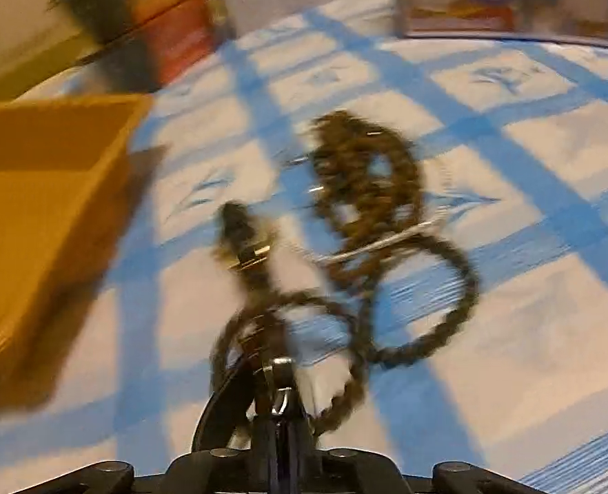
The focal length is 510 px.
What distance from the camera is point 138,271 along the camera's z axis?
12.30 inches

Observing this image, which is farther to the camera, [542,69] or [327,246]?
[542,69]

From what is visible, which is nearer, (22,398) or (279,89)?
(22,398)

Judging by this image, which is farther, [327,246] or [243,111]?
[243,111]

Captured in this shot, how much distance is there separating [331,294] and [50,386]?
16.3cm

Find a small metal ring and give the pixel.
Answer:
(280, 391)

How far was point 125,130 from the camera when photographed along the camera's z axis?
1.186 ft

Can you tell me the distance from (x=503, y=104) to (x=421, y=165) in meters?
0.09

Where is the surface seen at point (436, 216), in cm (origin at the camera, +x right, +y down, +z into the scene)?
(7.0, -1.7, 26.6)

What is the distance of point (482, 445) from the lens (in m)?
0.17

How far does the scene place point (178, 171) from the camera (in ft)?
1.30

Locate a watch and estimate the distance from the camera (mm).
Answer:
(242,242), 245 mm

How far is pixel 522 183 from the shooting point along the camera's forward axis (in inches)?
10.48

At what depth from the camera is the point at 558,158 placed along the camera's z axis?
274 millimetres

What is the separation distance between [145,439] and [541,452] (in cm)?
16.4

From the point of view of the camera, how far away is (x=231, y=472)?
0.295 ft

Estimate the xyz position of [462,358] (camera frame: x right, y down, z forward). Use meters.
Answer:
(0.064, 0.044, 0.196)

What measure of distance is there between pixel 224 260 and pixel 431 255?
0.12m

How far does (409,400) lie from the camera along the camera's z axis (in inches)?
7.45
